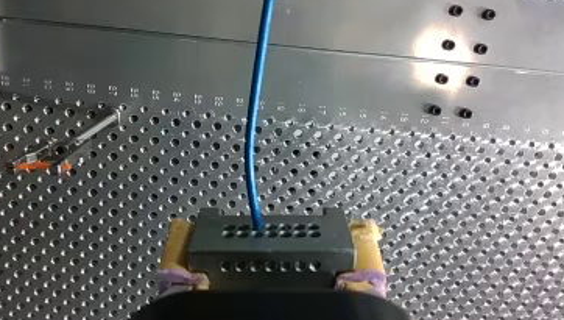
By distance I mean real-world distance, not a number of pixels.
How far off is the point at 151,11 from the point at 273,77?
120 millimetres

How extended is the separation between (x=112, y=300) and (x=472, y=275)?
0.384 meters

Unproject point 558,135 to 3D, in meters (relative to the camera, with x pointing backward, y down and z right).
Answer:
(-0.467, -0.024, 0.268)

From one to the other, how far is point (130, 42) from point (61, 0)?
65 millimetres

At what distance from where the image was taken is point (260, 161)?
0.461 metres

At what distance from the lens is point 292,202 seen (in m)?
0.476

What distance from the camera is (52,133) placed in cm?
43.6

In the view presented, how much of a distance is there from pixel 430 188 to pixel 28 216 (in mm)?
404

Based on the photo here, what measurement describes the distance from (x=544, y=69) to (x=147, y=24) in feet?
1.202

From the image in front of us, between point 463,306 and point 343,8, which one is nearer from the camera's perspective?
point 343,8

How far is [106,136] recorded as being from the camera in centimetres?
44.1

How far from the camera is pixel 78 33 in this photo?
410 mm

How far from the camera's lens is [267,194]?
0.471 m

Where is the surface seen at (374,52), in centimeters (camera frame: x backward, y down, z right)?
(-43.5, -9.8, 8.5)

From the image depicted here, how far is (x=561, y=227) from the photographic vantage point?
0.496 m

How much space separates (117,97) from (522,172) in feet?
1.308

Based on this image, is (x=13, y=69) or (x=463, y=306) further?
(x=463, y=306)

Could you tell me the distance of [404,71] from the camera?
17.31 inches

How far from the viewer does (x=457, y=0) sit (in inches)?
16.78

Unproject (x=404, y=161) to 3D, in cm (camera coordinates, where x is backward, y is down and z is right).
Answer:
(-46.5, 0.2, 12.0)
